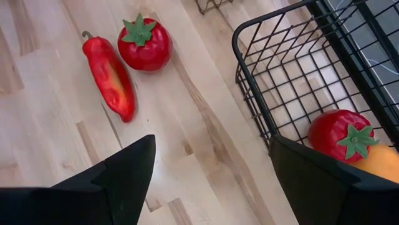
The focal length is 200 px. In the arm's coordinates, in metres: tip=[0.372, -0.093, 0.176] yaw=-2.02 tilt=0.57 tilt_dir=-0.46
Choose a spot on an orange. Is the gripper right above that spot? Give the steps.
Orange: pixel (380, 159)
Where the gripper would land: (204, 150)
Gap right in the picture ~ 0.207 m
Gap up in the picture ~ -0.011 m
Picture right, in the arm's axes = (cos(yaw), sin(yaw)) = (cos(-2.02), sin(-2.02)) = (-0.434, -0.901)
Picture up, in the arm's axes = (-sin(yaw), cos(yaw)) = (0.901, -0.434)
Move = gap right * picture right + gap up * picture up = 0.207 * (-0.434, -0.901) + (-0.011) * (0.901, -0.434) = (-0.100, -0.182) m
Target = tip + move = (0.372, -0.093) + (-0.100, -0.182) = (0.272, -0.275) m
Distance to move = sqrt((-0.100)**2 + (-0.182)**2) = 0.208 m
Lined up (within 0.02 m)? 0.208 >= 0.02, so no
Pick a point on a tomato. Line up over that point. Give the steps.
Tomato: pixel (342, 136)
Where the gripper would land: (204, 150)
Gap right in the picture ~ 0.160 m
Gap up in the picture ~ 0.016 m
Picture right, in the arm's axes = (cos(yaw), sin(yaw)) = (cos(-2.02), sin(-2.02)) = (-0.434, -0.901)
Picture up, in the arm's axes = (-sin(yaw), cos(yaw)) = (0.901, -0.434)
Move = gap right * picture right + gap up * picture up = 0.160 * (-0.434, -0.901) + 0.016 * (0.901, -0.434) = (-0.055, -0.151) m
Target = tip + move = (0.372, -0.093) + (-0.055, -0.151) = (0.317, -0.244) m
Distance to move = sqrt((-0.055)**2 + (-0.151)**2) = 0.161 m
Lined up before the move (within 0.02 m)? 0.161 >= 0.02, so no
